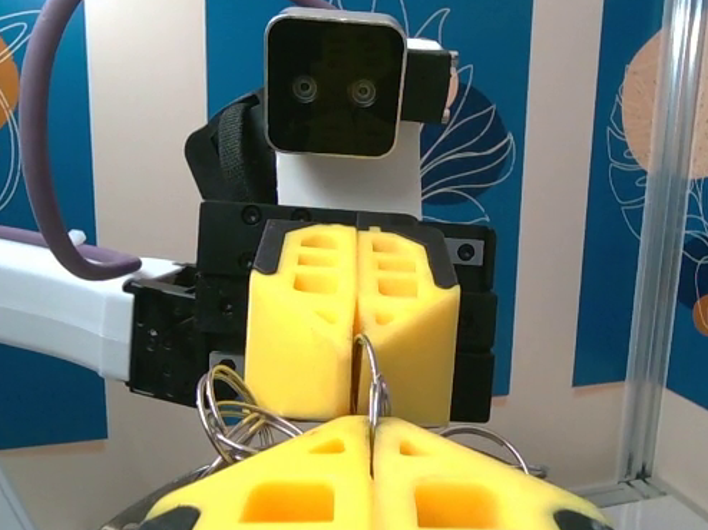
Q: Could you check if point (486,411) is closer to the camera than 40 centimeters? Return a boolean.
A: True
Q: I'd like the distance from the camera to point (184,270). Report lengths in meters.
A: 0.294 meters.
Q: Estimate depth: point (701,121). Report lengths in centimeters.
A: 76.6 centimeters.
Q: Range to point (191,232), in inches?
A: 26.1 inches.
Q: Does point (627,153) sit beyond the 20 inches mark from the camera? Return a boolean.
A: True
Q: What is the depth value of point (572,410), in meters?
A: 0.863 meters.
